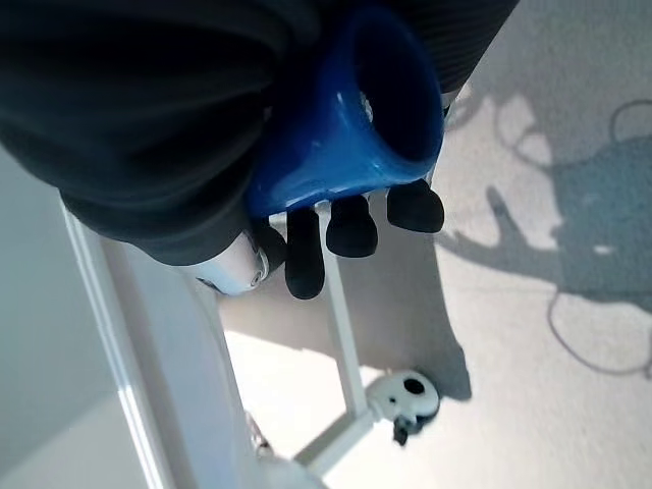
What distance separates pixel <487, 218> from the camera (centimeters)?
Looks like 51.6 centimeters.
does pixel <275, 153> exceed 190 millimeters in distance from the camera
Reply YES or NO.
NO
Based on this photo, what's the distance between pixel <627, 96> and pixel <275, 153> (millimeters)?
Around 527 millimeters, point to point.
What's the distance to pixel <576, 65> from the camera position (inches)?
Around 16.1 inches.
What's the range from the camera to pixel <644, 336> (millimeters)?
Depth: 415 millimeters.
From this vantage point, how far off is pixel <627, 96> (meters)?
The depth is 0.383 meters.
